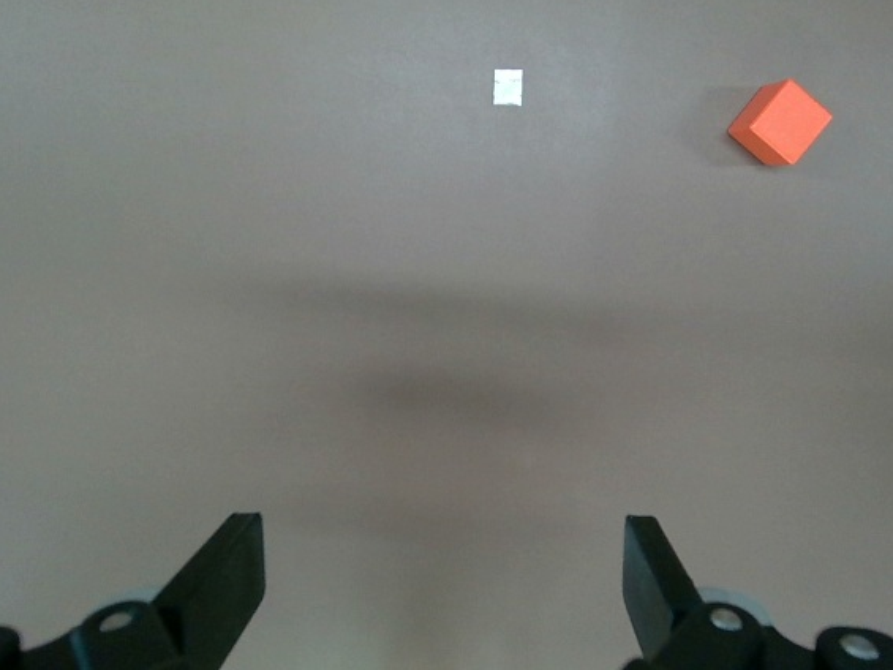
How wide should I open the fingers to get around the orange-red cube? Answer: 61 millimetres
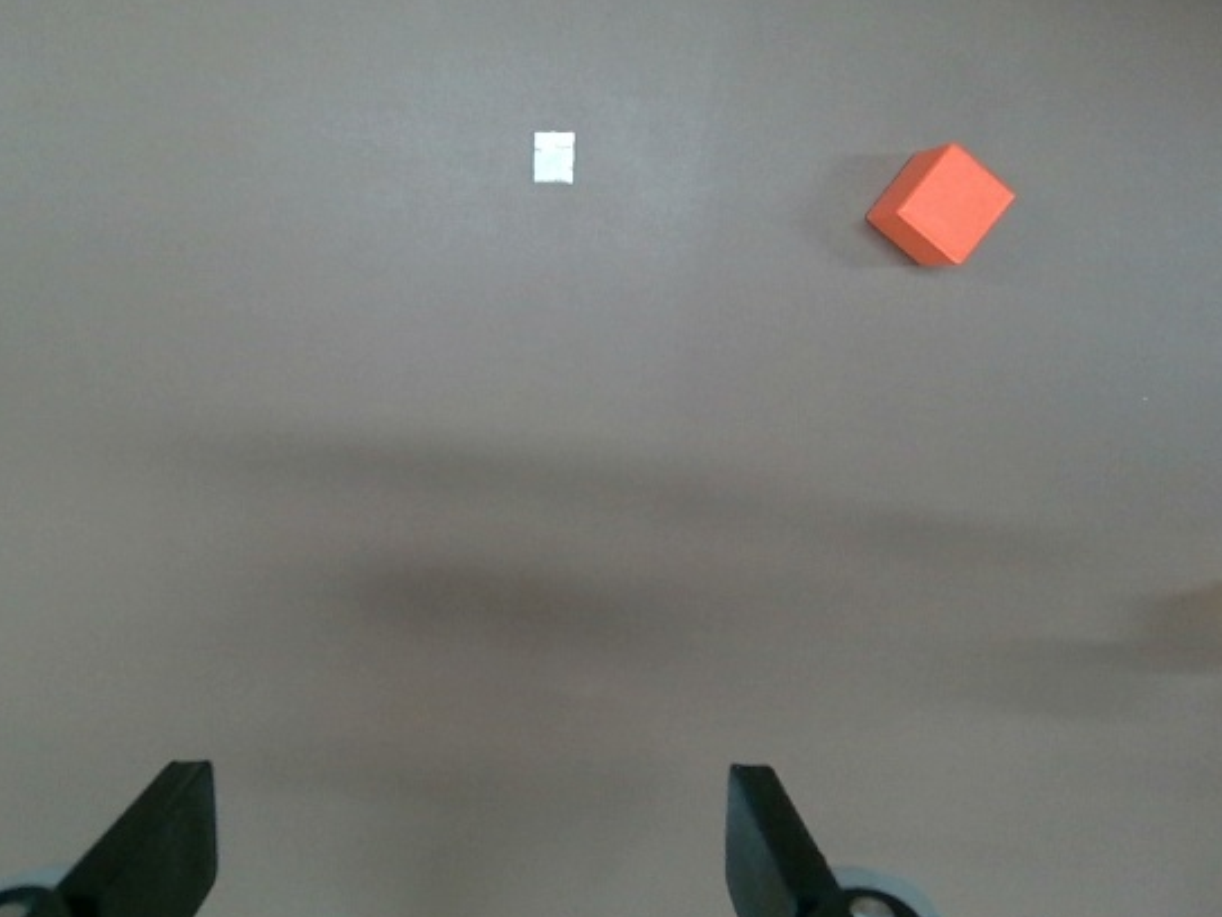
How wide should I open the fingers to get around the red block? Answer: 60 millimetres
